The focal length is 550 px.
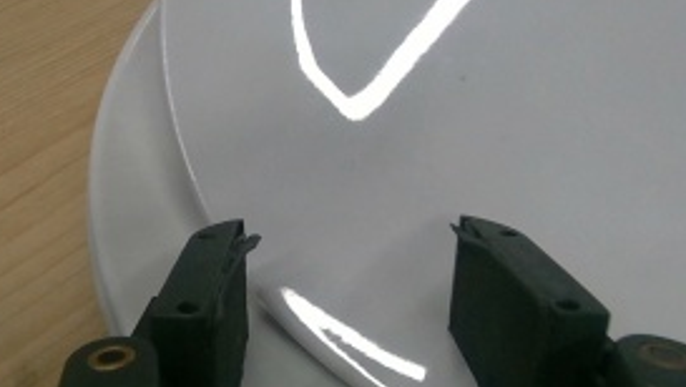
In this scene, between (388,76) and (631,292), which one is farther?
(388,76)

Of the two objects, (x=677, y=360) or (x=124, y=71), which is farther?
(x=124, y=71)

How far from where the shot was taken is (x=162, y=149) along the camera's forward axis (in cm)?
11.2

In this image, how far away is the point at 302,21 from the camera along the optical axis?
131 millimetres

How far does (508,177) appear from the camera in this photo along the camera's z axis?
0.116 metres

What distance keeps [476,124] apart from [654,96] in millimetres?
37

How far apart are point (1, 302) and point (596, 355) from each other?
13.2cm

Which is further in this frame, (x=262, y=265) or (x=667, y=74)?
(x=667, y=74)

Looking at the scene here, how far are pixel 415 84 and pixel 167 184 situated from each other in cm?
5.9

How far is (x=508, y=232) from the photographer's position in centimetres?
9.1

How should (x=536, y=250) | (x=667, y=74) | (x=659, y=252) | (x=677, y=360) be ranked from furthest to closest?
(x=667, y=74) → (x=659, y=252) → (x=536, y=250) → (x=677, y=360)

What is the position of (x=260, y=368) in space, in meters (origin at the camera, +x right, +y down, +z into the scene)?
(-0.014, 0.030, 0.089)

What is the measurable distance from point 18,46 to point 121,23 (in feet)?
0.116

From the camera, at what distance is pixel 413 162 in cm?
11.7

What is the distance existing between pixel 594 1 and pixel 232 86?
0.088 metres

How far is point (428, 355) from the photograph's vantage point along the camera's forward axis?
0.304 feet

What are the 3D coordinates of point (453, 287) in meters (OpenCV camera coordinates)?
(0.019, 0.016, 0.095)

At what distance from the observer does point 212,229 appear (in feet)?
0.302

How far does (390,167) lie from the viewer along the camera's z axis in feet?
0.380

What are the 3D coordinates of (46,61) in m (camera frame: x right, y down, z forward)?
(-0.097, -0.043, 0.173)

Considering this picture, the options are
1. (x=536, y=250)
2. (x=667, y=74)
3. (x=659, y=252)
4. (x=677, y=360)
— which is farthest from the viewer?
(x=667, y=74)

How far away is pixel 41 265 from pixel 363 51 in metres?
0.097

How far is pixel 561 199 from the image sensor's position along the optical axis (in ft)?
0.370
